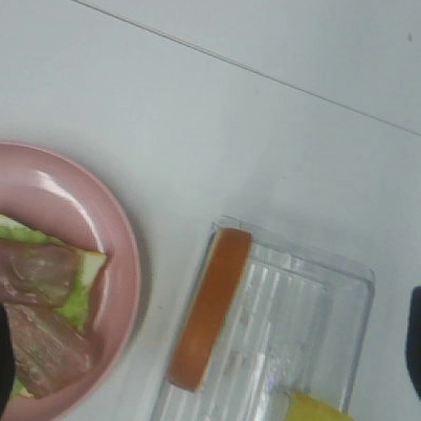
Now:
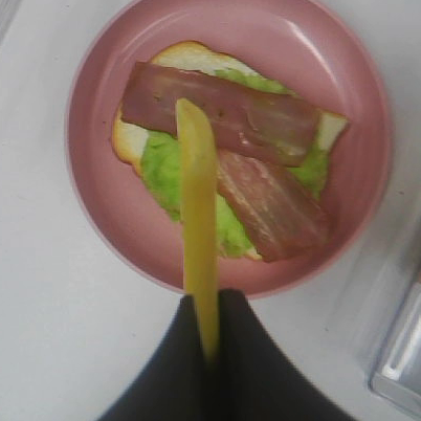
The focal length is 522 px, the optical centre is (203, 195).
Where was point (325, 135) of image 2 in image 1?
[87, 272]
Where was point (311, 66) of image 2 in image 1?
[72, 211]
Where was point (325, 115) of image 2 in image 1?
[86, 255]
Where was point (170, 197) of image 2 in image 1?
out of view
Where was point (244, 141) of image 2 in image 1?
[10, 291]
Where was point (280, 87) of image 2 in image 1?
[43, 236]
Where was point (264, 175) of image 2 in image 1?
[31, 318]
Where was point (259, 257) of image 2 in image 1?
[30, 395]
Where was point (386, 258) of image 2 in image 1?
[152, 367]
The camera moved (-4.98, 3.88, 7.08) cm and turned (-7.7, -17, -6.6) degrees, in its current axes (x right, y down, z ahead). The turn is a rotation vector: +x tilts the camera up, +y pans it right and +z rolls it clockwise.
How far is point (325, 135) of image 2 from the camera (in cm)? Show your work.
Same point in image 1: (87, 272)
Lens distortion: small
Corrected for the turn = (87, 272) rotated by (7.7, 17, 6.6) degrees = (240, 195)
Parallax in x = 240 - 325 = -85 px
Pixels from centre = 240 - 203 = 37 px
Depth = (focal length * move right - pixels from centre * move ahead) / parallax = (522 * (-4.98) - 37 * 7.08) / (-85) = (-2599.56 - 261.96) / (-85) = -2861.52 / (-85) = 33.7 cm
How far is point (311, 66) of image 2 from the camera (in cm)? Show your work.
Same point in image 1: (72, 211)
Lens distortion: small
Corrected for the turn = (72, 211) rotated by (7.7, 17, 6.6) degrees = (232, 135)
Parallax in x = 232 - 311 = -79 px
Pixels from centre = 232 - 203 = 29 px
Depth = (focal length * move right - pixels from centre * move ahead) / parallax = (522 * (-4.98) - 29 * 7.08) / (-79) = (-2599.56 - 205.32) / (-79) = -2804.88 / (-79) = 35.5 cm
